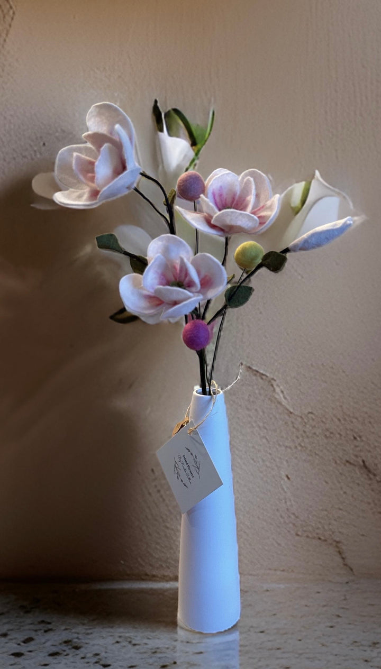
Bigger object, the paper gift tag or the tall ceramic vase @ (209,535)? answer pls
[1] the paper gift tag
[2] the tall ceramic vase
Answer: [2] the tall ceramic vase
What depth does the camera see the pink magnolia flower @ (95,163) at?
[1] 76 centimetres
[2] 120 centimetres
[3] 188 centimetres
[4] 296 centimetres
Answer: [1] 76 centimetres
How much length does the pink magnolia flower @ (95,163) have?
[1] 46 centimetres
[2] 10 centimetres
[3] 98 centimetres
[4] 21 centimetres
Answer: [2] 10 centimetres
